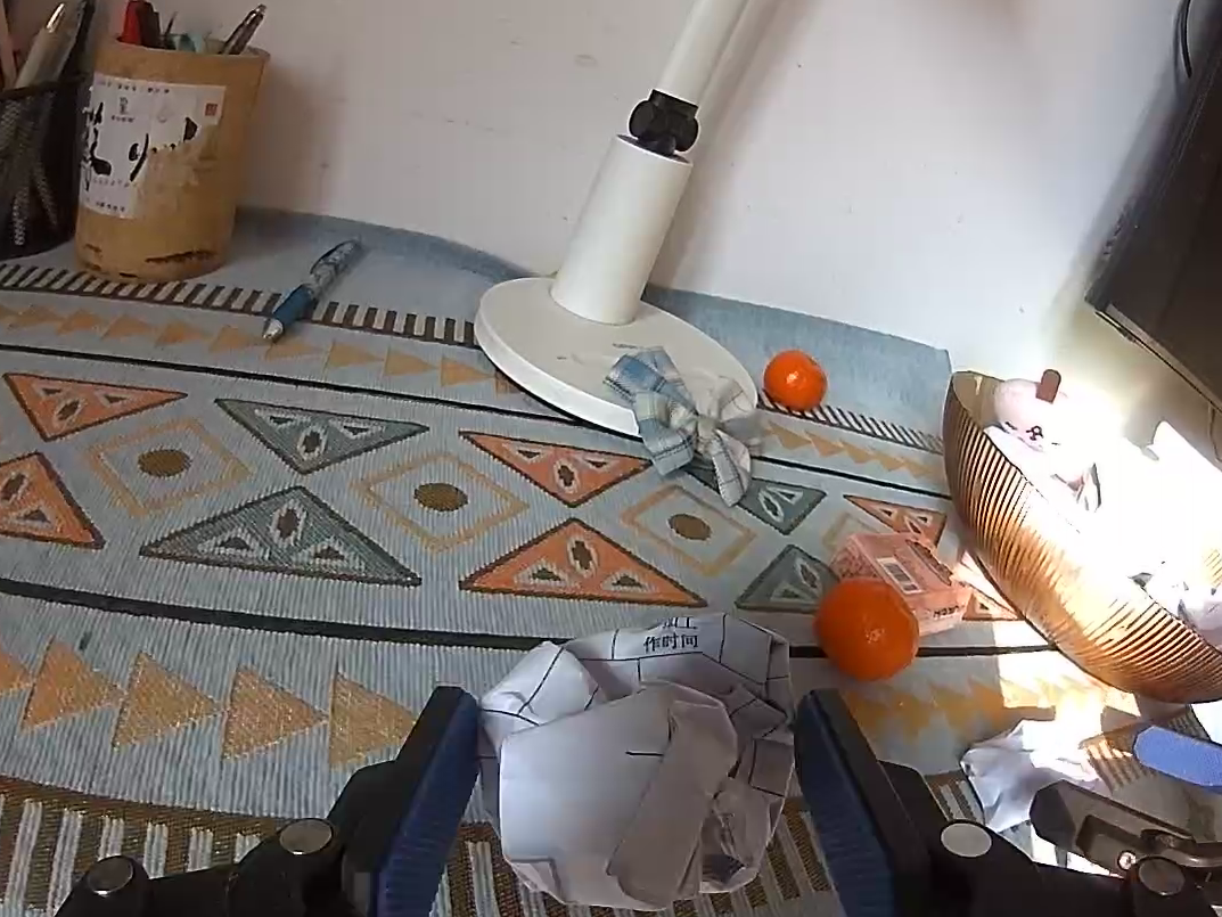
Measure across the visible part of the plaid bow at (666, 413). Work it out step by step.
Physical size ≈ 7.3 cm
Opposite edges: (607, 383), (749, 455)
Apparent size = √((749 - 607)² + (455 - 383)²) = 159 px
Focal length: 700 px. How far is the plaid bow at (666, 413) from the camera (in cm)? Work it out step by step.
Depth = focal length · physical size / apparent size = 700 · 7.3 / 159 = 32.1 cm
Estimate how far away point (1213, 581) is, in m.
0.360
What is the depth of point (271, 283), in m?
0.321
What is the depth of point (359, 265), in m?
0.371
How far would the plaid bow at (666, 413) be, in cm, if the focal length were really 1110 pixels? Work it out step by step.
Depth = focal length · physical size / apparent size = 1110 · 7.3 / 159 = 51.0 cm
